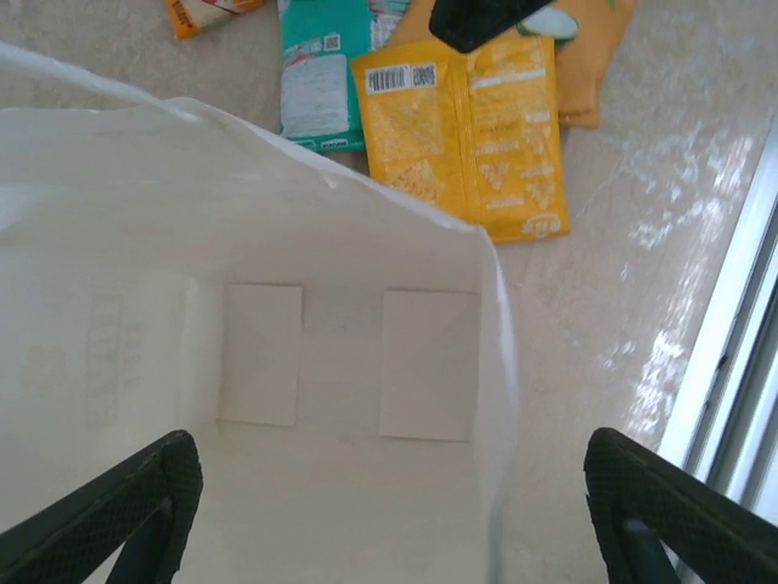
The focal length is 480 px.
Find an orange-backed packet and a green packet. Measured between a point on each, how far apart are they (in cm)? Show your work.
Orange-backed packet: pixel (460, 128), depth ≈ 31.6 cm
Green packet: pixel (325, 33), depth ≈ 35.0 cm
Offset in the image plane ≈ 12.6 cm
Depth offset = 35.0 − 31.6 = 3.4 cm
Total distance = √(offset in the image plane² + depth offset²) = √(12.6² + 3.4²) = 13.1 cm
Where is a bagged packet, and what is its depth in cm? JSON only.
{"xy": [182, 17], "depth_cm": 38.3}
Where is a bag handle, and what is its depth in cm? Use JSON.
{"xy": [119, 90], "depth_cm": 41.0}
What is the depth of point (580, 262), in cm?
34.1
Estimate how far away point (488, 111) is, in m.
0.309
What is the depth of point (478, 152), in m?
0.318
